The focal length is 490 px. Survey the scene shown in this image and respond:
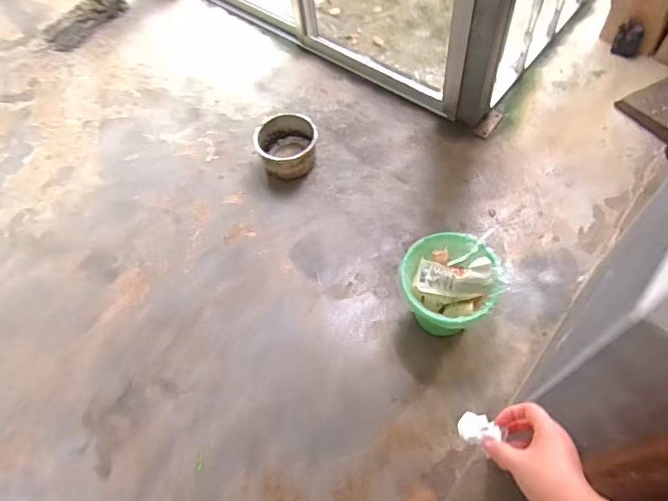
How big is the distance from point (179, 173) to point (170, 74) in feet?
1.732

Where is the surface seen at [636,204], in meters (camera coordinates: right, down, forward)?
(0.947, -0.143, 1.537)

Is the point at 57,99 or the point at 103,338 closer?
the point at 103,338

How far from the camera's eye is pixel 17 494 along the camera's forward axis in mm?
1300

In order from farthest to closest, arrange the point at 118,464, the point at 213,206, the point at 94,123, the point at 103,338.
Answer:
the point at 94,123 → the point at 213,206 → the point at 103,338 → the point at 118,464

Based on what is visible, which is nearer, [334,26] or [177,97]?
[177,97]

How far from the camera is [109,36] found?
2.170 metres

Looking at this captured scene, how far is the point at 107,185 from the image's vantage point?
179.5 cm

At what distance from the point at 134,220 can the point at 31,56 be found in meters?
1.087

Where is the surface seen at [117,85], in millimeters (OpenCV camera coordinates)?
(-886, -672, 2006)

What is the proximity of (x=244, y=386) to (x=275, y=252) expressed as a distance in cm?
43.1

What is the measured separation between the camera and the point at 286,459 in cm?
129.4

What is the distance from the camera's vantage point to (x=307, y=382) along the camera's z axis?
1.383 metres

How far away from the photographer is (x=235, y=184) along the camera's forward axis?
5.673ft

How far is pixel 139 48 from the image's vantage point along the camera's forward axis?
6.954 ft

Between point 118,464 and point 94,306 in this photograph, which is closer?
point 118,464

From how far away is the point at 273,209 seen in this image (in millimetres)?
1676

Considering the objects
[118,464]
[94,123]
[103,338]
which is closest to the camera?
[118,464]

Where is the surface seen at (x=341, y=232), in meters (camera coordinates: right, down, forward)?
(0.023, -0.057, 1.564)

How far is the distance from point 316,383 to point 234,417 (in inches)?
9.45

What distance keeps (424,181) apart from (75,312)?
1.203 m

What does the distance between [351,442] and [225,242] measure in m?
0.748

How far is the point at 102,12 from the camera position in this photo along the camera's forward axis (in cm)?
219.6
